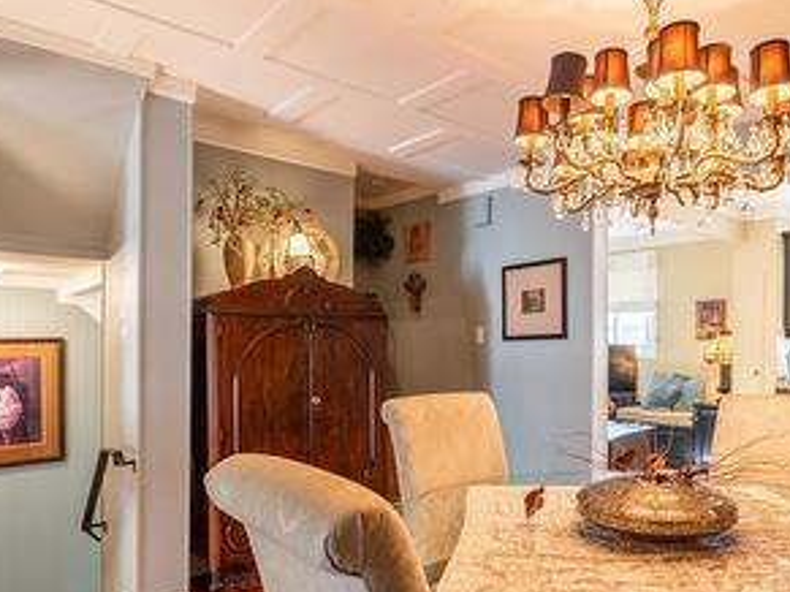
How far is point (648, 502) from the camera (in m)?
1.430
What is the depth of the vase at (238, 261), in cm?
326.4
